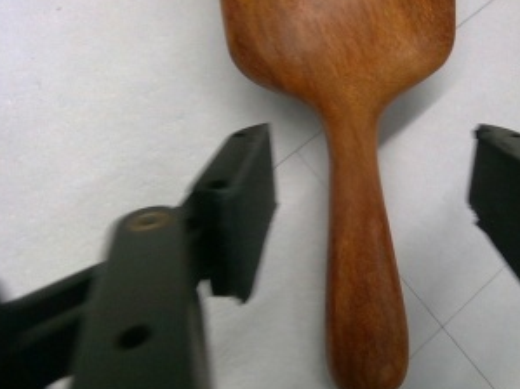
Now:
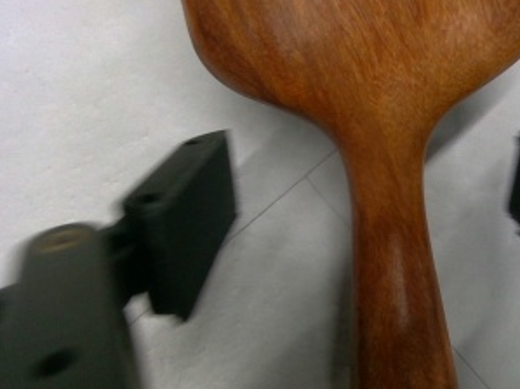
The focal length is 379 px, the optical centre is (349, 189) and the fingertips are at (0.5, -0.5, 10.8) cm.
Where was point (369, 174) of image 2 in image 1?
[341, 136]
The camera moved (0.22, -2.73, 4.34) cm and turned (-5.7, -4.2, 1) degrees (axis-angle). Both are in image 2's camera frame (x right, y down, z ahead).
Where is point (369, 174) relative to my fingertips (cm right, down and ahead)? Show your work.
Match in image 1: (341, 136)
Lens distortion: small
Corrected for the turn = (341, 136) rotated by (5.7, 4.2, -1) degrees = (368, 97)
Disparity in y = 97 - 174 = -77 px
Pixels from centre = 97 - 189 = -92 px
Depth = (focal length * move down - pixels from centre * move ahead) / disparity = (379 * (-2.73) - (-92) * 4.34) / (-77) = (-1034.67 - (-399.28)) / (-77) = -635.39 / (-77) = 8.3 cm
Right of the camera = (x - centre x) * depth / focal length = (369 - 349) * 8.3 / 379 = 0.4 cm
Down from the camera = (y - centre y) * depth / focal length = (174 - 189) * 8.3 / 379 = -0.3 cm
From the fingertips = (right, down, depth) - fingertips = (0.4, -0.3, 8.3) - (0.5, -0.5, 10.8) = (-0.1, 0.2, -2.5) cm
Between the fingers? maybe
